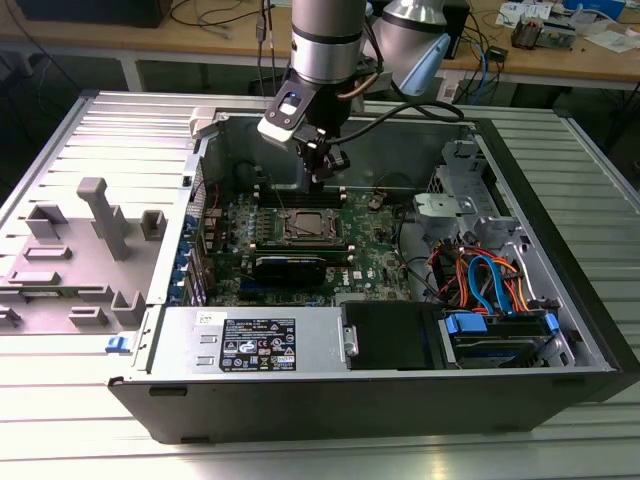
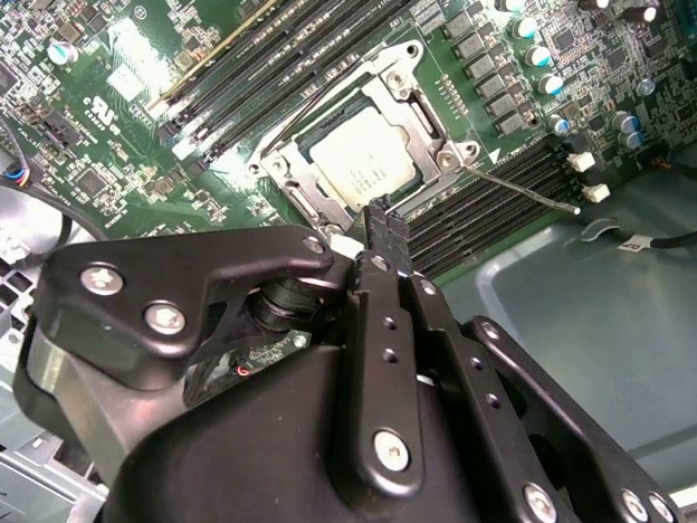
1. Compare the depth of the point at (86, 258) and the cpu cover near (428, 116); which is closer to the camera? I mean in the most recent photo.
The point at (86, 258) is the nearer one.
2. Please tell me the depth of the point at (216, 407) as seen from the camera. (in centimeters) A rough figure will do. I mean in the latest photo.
Somewhere near 7 cm.
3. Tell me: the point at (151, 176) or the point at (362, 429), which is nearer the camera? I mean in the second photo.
The point at (362, 429) is nearer.
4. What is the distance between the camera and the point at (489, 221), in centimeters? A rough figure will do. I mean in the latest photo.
24 cm or so.
